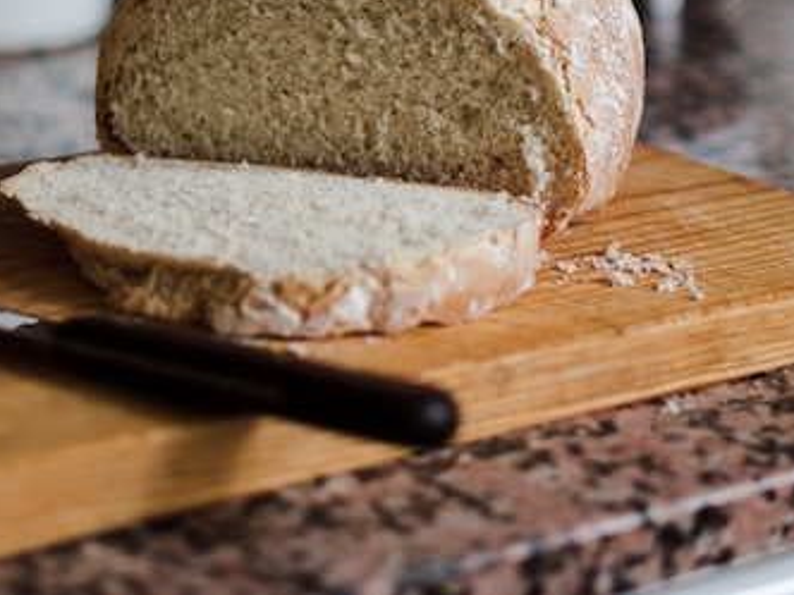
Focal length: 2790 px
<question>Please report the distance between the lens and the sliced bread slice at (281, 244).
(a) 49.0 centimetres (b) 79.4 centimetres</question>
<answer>(b) 79.4 centimetres</answer>
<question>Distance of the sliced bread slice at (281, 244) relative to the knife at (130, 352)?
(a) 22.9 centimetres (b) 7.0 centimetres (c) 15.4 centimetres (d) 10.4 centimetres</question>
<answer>(b) 7.0 centimetres</answer>
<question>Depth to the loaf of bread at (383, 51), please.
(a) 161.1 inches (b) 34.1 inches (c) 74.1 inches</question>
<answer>(b) 34.1 inches</answer>
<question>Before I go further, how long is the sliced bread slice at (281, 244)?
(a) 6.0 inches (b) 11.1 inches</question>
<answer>(a) 6.0 inches</answer>
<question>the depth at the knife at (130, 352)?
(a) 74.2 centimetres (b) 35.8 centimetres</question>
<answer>(a) 74.2 centimetres</answer>
